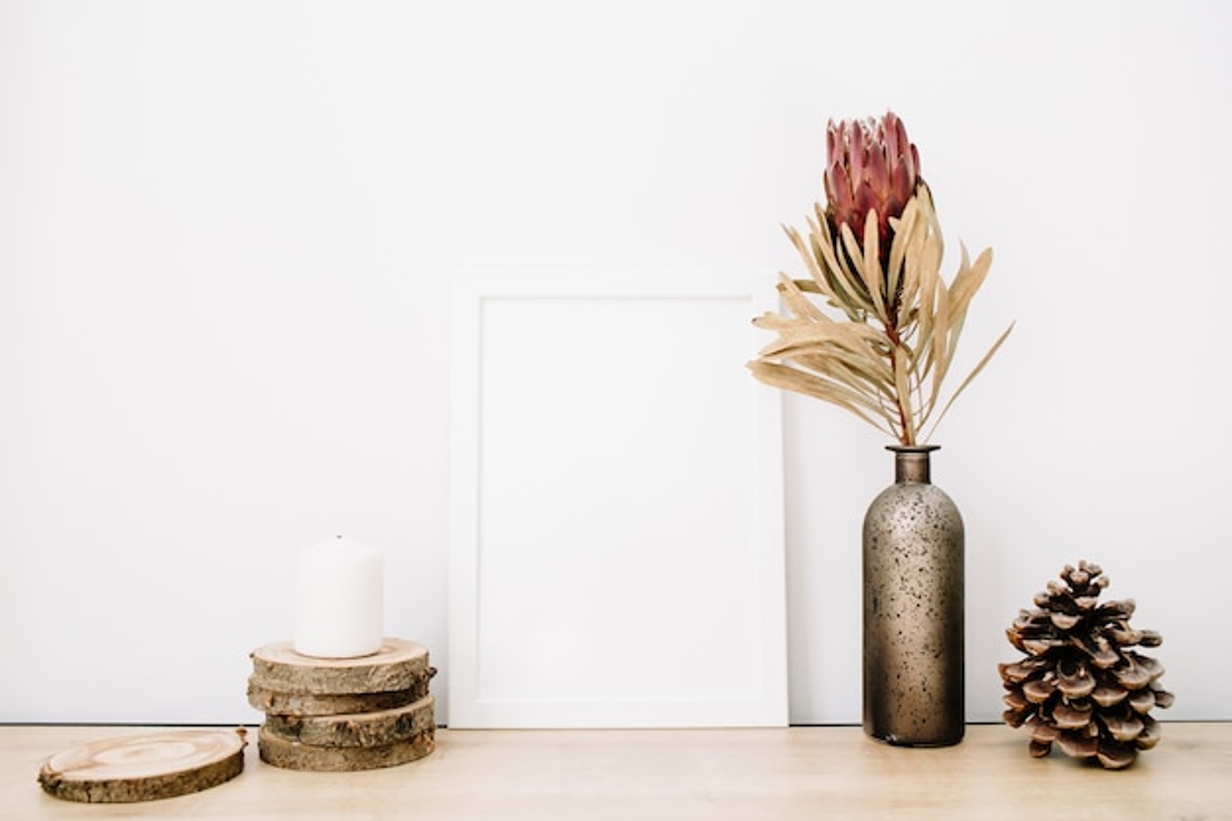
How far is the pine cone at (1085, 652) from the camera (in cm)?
84.1
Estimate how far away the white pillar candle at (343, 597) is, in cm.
85.4
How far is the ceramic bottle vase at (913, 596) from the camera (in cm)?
88.5
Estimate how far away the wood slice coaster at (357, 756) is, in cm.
82.2
